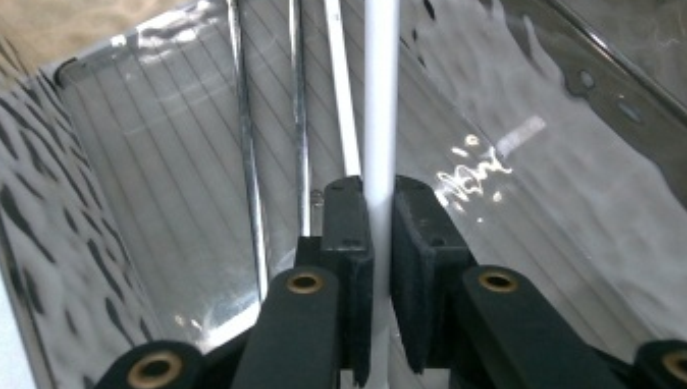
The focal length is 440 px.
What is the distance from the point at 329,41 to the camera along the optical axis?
20.1cm

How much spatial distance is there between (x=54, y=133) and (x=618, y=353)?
0.726 feet

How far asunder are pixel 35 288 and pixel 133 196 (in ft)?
0.28

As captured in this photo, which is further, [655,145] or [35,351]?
[655,145]

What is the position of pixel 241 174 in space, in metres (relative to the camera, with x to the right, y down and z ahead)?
(-0.043, -0.009, 0.184)

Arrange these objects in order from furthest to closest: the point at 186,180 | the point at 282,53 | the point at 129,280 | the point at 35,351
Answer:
the point at 282,53 > the point at 186,180 > the point at 129,280 > the point at 35,351

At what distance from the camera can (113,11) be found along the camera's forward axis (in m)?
0.20

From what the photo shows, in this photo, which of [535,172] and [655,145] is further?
[535,172]

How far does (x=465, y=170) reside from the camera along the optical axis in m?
0.18

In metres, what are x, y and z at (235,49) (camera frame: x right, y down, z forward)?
(-0.051, -0.068, 0.206)

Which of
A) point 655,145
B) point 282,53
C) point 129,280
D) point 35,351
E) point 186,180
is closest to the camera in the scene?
point 35,351

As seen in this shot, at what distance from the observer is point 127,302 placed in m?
0.15

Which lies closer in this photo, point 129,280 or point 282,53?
point 129,280

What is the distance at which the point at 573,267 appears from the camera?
0.544ft

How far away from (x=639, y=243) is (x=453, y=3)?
0.332 feet

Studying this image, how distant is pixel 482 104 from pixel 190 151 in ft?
0.40

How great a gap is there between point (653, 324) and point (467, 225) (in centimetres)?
7.0

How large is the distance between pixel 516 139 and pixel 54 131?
0.18 m

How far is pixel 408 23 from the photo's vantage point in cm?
19.0

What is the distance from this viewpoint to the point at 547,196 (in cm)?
16.7

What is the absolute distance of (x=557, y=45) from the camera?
126 millimetres

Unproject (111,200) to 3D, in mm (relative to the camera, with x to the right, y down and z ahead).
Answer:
(-96, 3, 181)

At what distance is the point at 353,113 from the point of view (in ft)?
0.62
